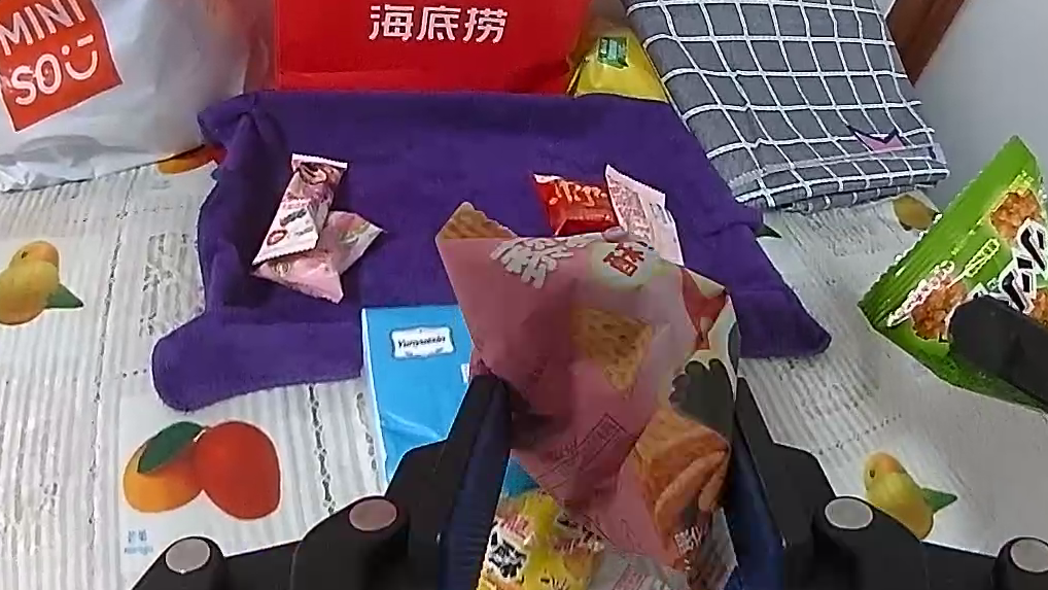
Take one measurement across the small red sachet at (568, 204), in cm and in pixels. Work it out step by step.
Actual size ≈ 4.5 cm
Endpoints: (543, 208), (610, 198)
Apparent size = √((610 − 543)² + (208 − 198)²) = 68 px
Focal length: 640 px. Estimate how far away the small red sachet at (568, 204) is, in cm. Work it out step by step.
Distance from the camera = focal length × actual size / apparent size = 640 × 4.5 / 68 = 42.4 cm
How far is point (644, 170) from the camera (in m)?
0.480
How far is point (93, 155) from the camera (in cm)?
32.3
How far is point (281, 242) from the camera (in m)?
0.305
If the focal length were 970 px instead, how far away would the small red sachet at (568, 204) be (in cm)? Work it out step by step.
Distance from the camera = focal length × actual size / apparent size = 970 × 4.5 / 68 = 64.2 cm
